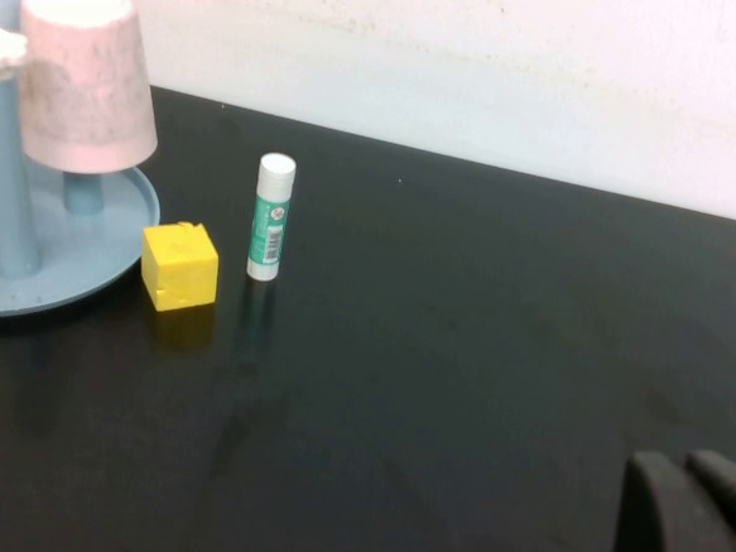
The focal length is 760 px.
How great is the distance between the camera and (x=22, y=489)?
28.9 centimetres

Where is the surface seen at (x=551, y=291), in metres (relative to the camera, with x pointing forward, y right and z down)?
(0.460, 0.110, 0.009)

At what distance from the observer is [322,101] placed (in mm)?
539

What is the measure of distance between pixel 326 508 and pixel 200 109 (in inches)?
12.22

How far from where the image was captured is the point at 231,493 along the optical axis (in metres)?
0.308

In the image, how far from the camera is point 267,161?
38.1cm

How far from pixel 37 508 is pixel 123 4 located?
216 mm

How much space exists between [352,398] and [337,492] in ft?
0.172

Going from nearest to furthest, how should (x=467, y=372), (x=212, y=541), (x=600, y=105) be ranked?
(x=212, y=541)
(x=467, y=372)
(x=600, y=105)

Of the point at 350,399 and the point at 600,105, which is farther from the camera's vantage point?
the point at 600,105

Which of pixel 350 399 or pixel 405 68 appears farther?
pixel 405 68

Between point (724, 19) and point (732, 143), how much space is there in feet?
0.301

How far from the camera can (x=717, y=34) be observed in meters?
0.495

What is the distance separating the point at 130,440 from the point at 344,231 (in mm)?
189

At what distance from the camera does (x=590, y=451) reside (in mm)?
370

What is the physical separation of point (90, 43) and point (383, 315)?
0.629 ft

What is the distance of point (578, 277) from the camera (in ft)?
1.565

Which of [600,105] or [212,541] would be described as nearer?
[212,541]

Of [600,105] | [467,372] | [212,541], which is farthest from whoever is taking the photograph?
[600,105]

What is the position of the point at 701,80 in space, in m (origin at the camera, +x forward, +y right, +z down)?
(0.515, 0.221, -0.130)

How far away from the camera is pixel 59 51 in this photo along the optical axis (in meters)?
0.332

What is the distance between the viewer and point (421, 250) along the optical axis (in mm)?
460

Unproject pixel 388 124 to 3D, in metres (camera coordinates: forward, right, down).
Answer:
(0.547, 0.014, -0.108)
